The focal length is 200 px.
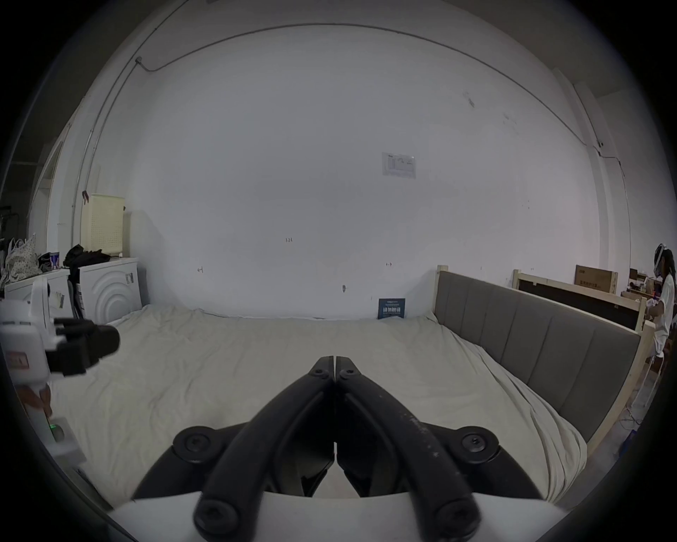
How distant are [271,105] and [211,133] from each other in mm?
476

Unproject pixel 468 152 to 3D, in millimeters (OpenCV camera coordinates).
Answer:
(965, -885, 1120)

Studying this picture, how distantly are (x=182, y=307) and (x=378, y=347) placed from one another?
48.70 inches

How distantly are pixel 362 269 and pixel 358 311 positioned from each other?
26.1 centimetres

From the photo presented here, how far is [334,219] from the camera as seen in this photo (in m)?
1.15

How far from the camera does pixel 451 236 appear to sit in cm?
119.6

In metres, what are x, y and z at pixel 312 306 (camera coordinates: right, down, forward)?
(-0.158, 0.216, 1.209)

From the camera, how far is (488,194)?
1.17m

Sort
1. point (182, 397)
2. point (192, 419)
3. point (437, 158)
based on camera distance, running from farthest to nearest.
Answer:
point (437, 158) → point (182, 397) → point (192, 419)

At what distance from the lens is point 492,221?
3.914ft

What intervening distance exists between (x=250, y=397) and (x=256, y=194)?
1.09m

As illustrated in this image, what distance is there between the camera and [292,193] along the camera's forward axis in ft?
3.68

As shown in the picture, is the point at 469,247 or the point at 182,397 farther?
the point at 469,247

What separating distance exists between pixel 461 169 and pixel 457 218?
1.223 feet

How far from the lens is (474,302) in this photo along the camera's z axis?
759mm

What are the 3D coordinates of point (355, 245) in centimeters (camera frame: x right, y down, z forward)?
(10.0, -15.7, 117.8)

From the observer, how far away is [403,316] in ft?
4.08

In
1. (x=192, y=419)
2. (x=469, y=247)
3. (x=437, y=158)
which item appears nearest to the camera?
(x=192, y=419)

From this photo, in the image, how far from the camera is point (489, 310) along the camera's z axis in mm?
648

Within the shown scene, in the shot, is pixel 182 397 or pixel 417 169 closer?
pixel 182 397

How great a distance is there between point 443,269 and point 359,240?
550 mm

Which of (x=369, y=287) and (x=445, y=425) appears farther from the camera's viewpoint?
(x=369, y=287)

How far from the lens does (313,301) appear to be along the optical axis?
47.45 inches
